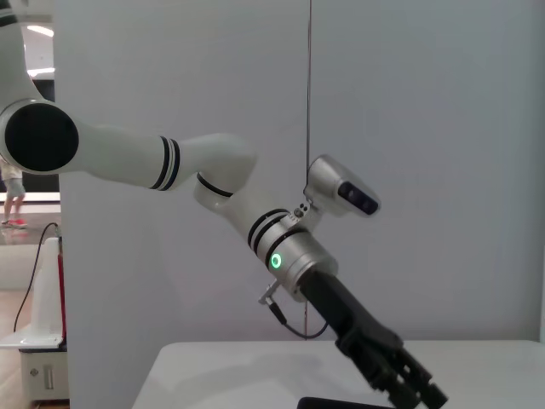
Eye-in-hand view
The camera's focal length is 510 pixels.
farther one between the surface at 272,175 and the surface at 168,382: surface at 272,175
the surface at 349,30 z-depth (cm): 74.3
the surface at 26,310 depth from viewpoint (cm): 210.8
